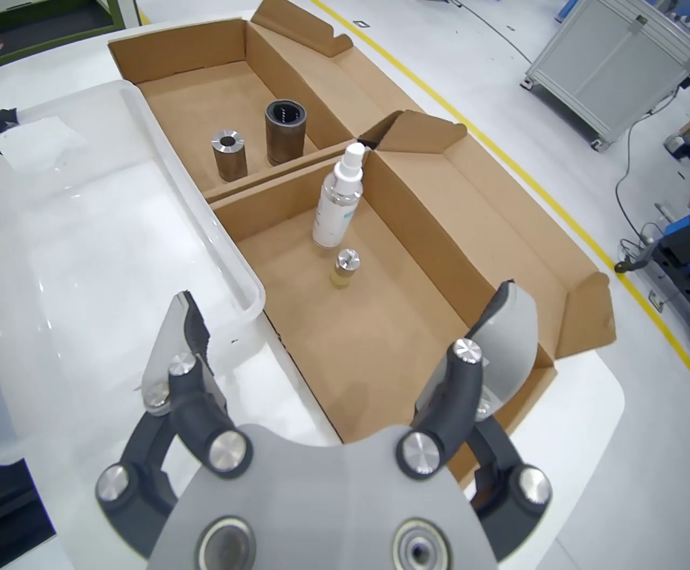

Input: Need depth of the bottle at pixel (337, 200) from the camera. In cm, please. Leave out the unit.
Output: 25.3
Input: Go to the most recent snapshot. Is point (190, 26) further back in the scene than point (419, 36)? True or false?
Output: false
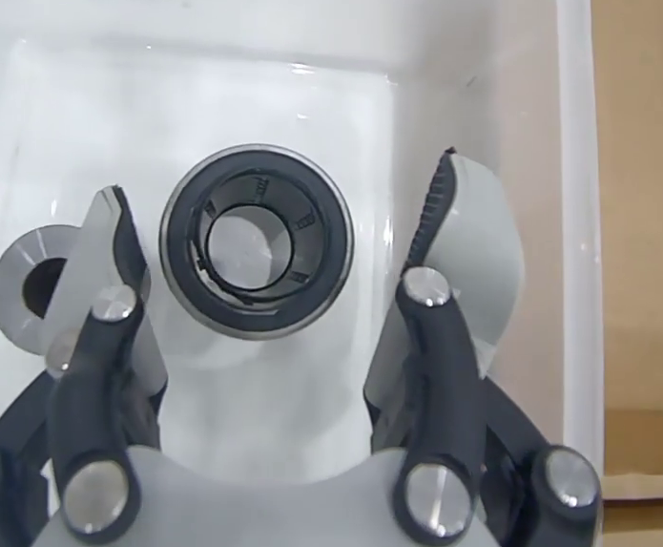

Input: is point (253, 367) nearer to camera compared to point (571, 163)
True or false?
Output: false
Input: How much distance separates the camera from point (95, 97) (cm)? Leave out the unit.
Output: 17.6
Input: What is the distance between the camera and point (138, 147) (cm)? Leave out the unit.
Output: 18.0
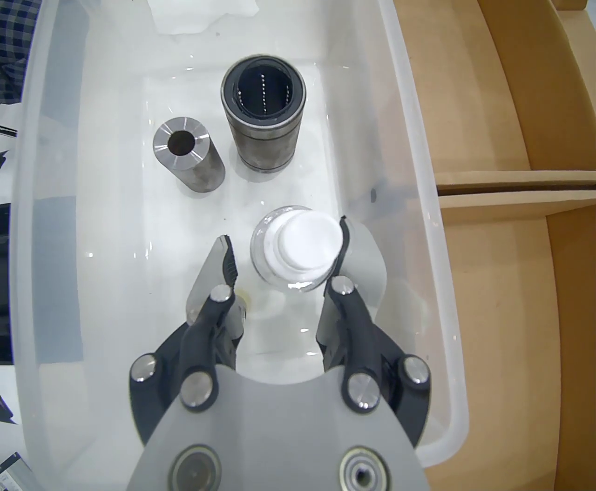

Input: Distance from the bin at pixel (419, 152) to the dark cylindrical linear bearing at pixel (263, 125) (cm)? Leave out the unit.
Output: 8.7
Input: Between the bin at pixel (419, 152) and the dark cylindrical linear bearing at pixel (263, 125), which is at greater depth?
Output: dark cylindrical linear bearing
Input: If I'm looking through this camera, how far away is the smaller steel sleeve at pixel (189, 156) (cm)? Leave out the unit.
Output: 14.5
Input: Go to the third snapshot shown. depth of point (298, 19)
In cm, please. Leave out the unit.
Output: 17.1
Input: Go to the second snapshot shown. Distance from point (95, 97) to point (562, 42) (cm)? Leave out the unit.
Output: 17.4
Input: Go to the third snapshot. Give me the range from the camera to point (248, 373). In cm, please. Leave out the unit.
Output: 18.5
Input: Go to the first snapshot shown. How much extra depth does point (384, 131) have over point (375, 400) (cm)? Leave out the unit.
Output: 5.7
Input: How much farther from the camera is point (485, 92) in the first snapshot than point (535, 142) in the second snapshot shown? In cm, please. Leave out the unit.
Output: 192.4
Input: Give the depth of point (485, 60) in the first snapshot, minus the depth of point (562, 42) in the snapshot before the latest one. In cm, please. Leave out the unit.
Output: 229.7
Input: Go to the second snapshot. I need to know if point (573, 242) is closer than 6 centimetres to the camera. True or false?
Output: false
